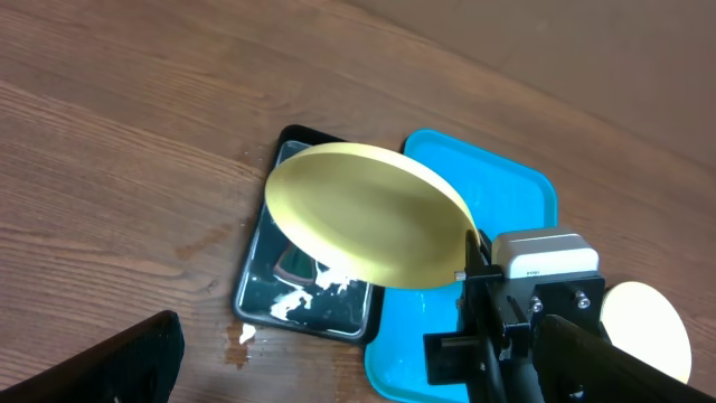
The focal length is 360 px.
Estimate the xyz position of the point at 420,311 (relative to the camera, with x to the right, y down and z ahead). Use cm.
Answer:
(8.7, 15.6, 52.0)

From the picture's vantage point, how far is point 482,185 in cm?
62.6

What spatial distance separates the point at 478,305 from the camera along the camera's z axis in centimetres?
19.1

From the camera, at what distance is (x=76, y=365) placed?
6.4cm

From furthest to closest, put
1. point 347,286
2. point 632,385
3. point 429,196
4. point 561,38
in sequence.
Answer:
point 561,38, point 347,286, point 429,196, point 632,385

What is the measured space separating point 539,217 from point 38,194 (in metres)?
0.732

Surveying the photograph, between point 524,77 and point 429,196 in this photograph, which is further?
point 524,77

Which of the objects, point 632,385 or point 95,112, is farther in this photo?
point 95,112

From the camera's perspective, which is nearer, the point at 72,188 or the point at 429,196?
the point at 429,196

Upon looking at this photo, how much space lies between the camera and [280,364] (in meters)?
0.444

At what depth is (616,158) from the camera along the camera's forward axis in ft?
2.511

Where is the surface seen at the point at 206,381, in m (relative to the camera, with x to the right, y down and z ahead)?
(-0.176, 0.205, 0.416)

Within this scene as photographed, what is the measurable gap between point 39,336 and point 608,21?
90.3cm

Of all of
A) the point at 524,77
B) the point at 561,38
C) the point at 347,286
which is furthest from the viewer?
the point at 524,77

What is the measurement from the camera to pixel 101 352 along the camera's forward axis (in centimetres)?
6.9

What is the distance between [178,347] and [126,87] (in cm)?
52.1

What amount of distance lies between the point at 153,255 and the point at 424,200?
34.5 centimetres

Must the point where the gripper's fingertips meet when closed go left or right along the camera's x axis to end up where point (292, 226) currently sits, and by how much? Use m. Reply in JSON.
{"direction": "left", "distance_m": 0.063}

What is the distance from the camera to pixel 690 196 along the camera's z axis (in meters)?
0.802

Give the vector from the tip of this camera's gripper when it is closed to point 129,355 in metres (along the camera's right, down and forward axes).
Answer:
(-0.046, -0.003, -0.022)

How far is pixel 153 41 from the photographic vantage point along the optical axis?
52.7 cm

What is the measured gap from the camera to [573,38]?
642 mm

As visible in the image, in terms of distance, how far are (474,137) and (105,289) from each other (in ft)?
1.969

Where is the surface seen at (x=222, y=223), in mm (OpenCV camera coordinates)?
(-180, 27, 476)

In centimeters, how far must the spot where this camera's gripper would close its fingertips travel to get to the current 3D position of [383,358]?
42.7

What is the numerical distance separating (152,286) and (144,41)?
0.351m

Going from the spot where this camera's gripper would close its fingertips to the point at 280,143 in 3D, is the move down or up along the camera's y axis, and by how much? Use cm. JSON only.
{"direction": "up", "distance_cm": 11.8}
